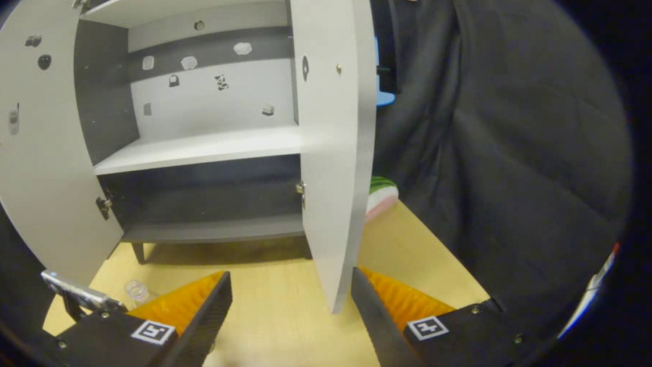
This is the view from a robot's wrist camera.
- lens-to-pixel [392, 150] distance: 89.4cm
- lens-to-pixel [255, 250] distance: 61.3cm
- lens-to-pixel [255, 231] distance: 54.0cm
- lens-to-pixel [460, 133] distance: 85.7cm
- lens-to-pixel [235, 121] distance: 61.2cm
